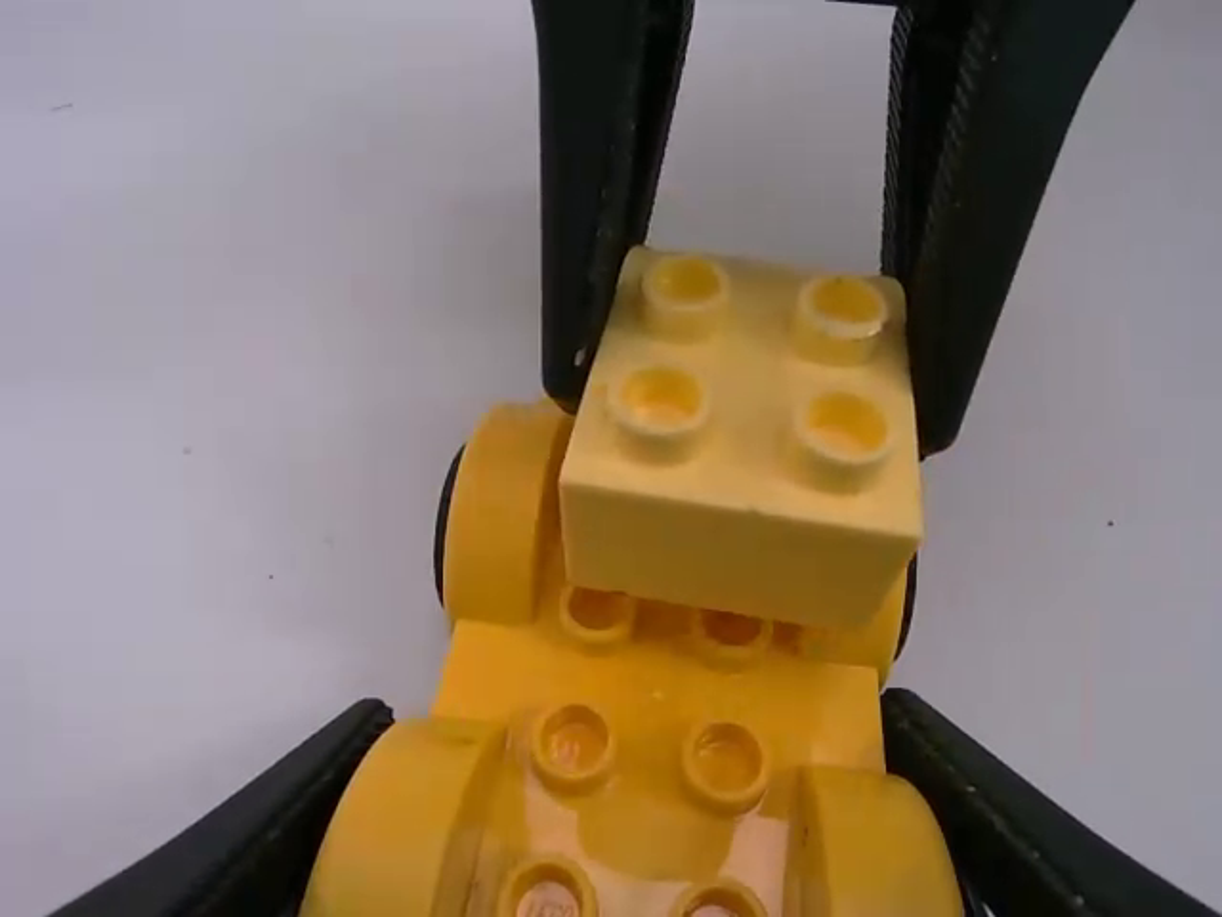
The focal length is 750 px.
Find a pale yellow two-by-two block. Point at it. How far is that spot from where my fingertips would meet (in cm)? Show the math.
Where the fingertips would meet: at (631, 736), depth ≈ 9.5 cm
Pale yellow two-by-two block: at (745, 373), depth ≈ 7.6 cm
Ahead = object depth - fingertip depth = 7.6 - 9.5 = -1.9 cm
Right of the fingertips ≈ 1.1 cm
Down from the fingertips ≈ -4.4 cm
Total distance = √(ahead² + right² + down²) = √((-1.9)² + 1.1² + (-4.4)²) = 4.9 cm
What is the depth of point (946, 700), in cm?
10.4
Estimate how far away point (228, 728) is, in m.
0.101
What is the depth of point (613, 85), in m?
0.067
